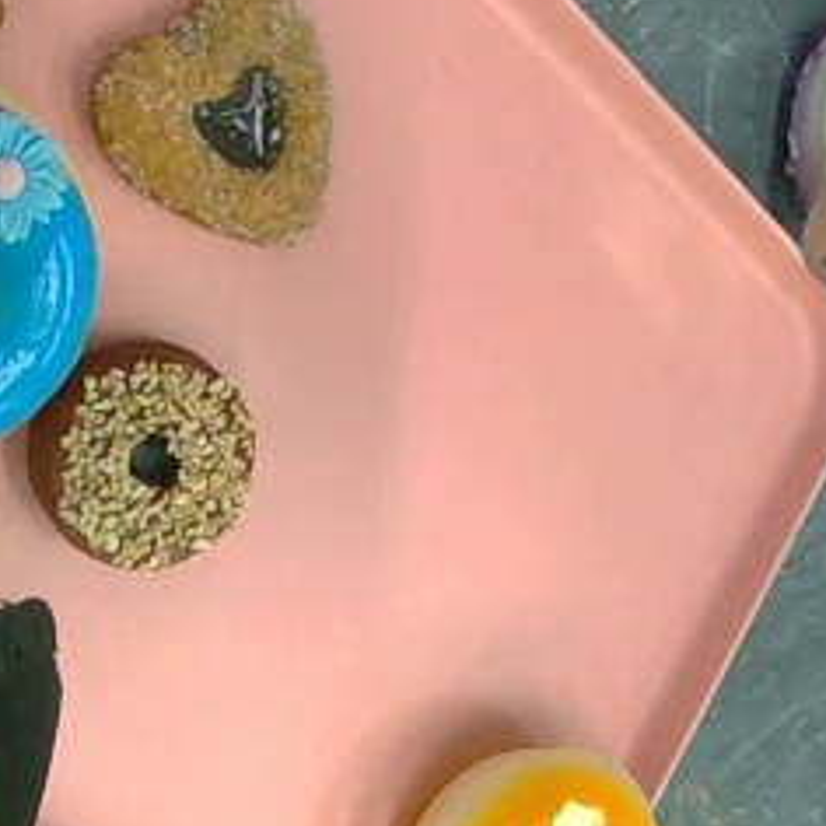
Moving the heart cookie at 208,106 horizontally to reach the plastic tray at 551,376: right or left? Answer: Right
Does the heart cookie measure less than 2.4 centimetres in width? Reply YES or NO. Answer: NO
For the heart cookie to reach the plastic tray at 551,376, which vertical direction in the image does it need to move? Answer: Down
